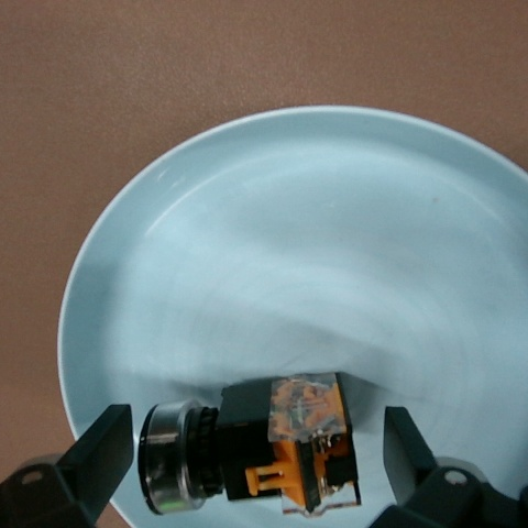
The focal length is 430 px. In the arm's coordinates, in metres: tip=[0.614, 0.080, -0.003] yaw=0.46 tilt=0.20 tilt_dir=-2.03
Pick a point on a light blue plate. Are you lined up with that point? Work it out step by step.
Light blue plate: at (338, 220)
Where the gripper would land: (258, 429)
Gap right in the picture ≈ 0.030 m
Gap up in the picture ≈ 0.081 m
Picture right, in the arm's axes = (cos(yaw), sin(yaw)) = (cos(0.46), sin(0.46)) = (0.896, 0.444)
Picture up, in the arm's axes = (-sin(yaw), cos(yaw)) = (-0.444, 0.896)
Move = gap right × picture right + gap up × picture up = 0.030 × (0.896, 0.444) + 0.081 × (-0.444, 0.896) = (-0.009, 0.086) m
Goal = tip + move = (0.614, 0.080) + (-0.009, 0.086) = (0.605, 0.166) m
Length of the move = √((-0.009)² + 0.086²) = 0.086 m
Lined up (within 0.02 m)? 0.086 ≥ 0.02, so no
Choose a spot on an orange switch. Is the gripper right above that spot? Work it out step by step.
Orange switch: at (284, 444)
Where the gripper would land: (258, 429)
Gap right in the picture ≈ 0.016 m
Gap up in the picture ≈ 0.018 m, ignoring height (the point only appears below the landing spot because of the viewpoint)
Picture right, in the arm's axes = (cos(yaw), sin(yaw)) = (cos(0.46), sin(0.46)) = (0.896, 0.444)
Picture up, in the arm's axes = (-sin(yaw), cos(yaw)) = (-0.444, 0.896)
Move = gap right × picture right + gap up × picture up = 0.016 × (0.896, 0.444) + 0.018 × (-0.444, 0.896) = (0.006, 0.023) m
Goal = tip + move = (0.614, 0.080) + (0.006, 0.023) = (0.620, 0.103) m
Length of the move = √(0.006² + 0.023²) = 0.024 m
Lined up (within 0.02 m)? 0.024 ≥ 0.02, so no
